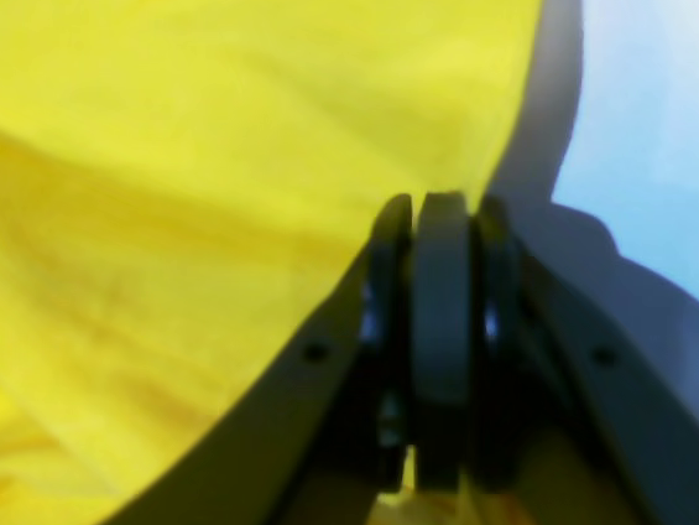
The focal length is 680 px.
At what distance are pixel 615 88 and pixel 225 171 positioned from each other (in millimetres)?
85

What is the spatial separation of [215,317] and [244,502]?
10.3 cm

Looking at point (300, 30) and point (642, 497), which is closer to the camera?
point (642, 497)

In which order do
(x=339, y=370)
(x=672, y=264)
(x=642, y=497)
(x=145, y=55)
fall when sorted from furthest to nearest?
(x=145, y=55), (x=672, y=264), (x=339, y=370), (x=642, y=497)

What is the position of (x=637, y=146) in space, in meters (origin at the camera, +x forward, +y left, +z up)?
(0.119, -0.053, 0.021)

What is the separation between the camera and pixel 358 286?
0.309 feet

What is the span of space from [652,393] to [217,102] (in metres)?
0.12

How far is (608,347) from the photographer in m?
0.08

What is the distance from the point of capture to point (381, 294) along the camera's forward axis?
0.302 ft

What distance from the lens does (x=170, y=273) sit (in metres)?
0.17

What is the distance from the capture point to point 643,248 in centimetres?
12.1

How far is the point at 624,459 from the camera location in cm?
6.2

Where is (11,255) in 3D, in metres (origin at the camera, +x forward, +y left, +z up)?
(0.188, 0.084, 0.001)

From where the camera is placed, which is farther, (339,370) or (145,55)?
(145,55)

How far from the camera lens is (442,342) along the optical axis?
8.7 centimetres

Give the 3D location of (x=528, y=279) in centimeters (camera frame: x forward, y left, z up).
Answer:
(9.3, -2.5, -0.2)

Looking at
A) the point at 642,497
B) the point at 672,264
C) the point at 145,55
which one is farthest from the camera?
the point at 145,55

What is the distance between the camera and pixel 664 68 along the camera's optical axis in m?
0.11

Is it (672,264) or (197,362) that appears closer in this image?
(672,264)

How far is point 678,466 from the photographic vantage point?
0.06 meters

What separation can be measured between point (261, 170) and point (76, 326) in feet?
0.22

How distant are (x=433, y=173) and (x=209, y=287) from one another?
0.06 m
